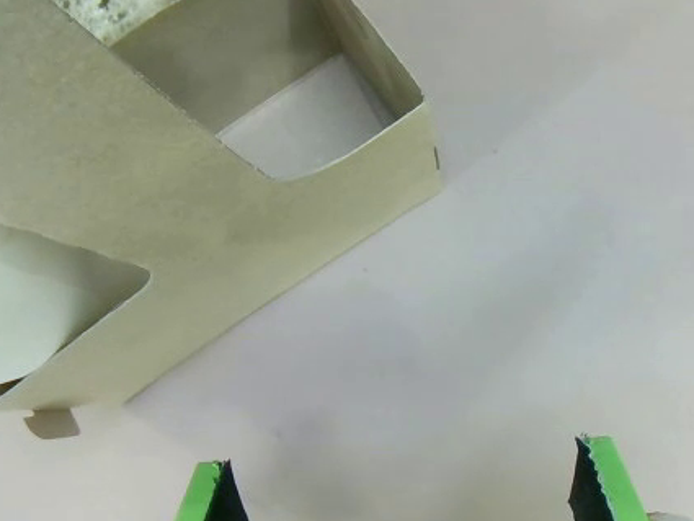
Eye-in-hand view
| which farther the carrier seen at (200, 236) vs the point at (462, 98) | the point at (462, 98) |
